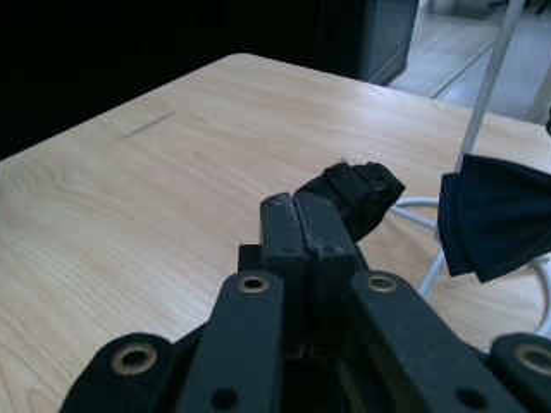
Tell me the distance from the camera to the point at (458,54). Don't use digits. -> Eighty-nine inches
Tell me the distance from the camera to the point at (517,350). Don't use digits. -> Two inches
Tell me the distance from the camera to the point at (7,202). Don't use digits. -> Thirteen inches
